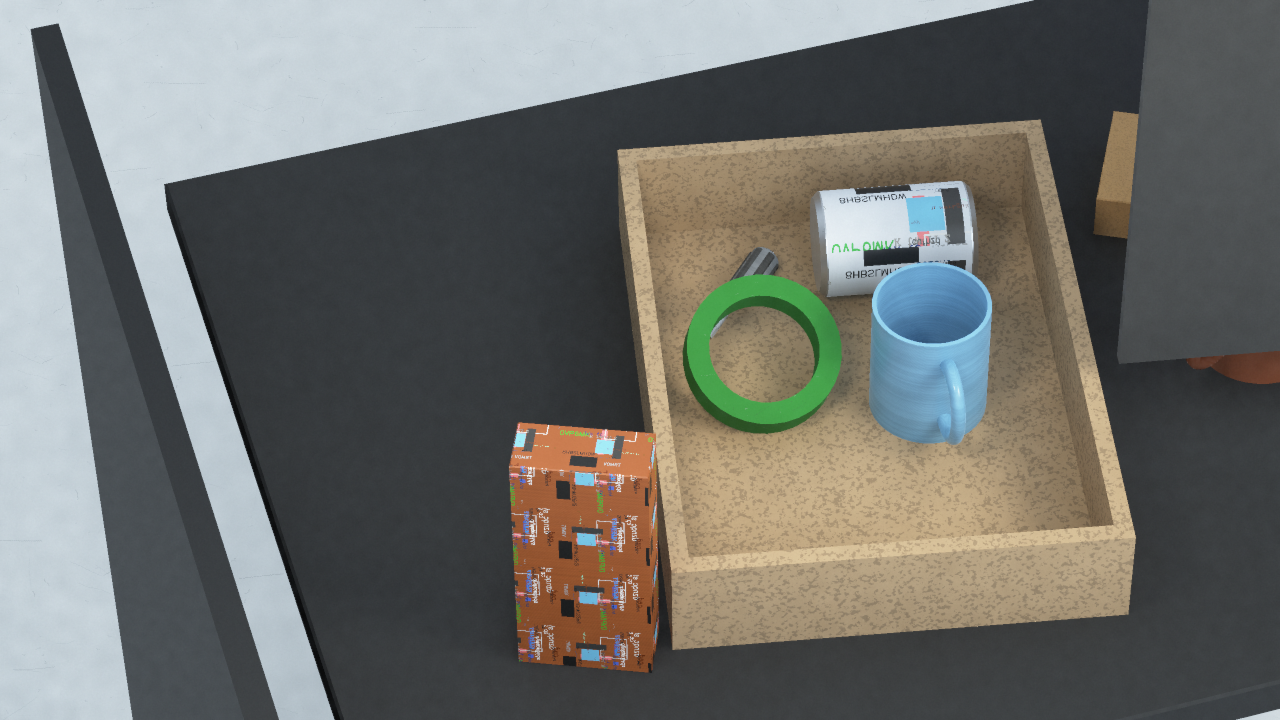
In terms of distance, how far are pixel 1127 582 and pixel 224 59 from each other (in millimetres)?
1993

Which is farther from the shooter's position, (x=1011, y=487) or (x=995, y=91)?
(x=995, y=91)

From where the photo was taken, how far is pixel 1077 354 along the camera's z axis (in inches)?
116.98

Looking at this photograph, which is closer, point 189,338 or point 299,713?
point 299,713

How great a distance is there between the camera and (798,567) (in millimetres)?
2846

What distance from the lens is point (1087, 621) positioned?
9.530 feet

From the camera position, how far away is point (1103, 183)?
10.317 feet

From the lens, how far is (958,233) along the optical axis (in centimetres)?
306.7

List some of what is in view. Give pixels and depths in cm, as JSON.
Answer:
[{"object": "mug", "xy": [929, 352], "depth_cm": 295.2}]

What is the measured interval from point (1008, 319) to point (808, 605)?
0.33m

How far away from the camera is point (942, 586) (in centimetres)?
287.2

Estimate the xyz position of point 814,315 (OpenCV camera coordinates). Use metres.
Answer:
(0.119, -0.030, 3.026)

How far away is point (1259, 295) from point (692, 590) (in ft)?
1.37

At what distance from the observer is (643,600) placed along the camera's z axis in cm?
282.8

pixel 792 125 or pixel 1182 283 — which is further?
pixel 792 125

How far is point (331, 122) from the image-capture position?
181.14 inches

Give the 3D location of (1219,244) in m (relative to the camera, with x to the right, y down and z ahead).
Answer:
(0.373, -0.074, 2.859)

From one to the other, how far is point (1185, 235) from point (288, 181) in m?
0.70
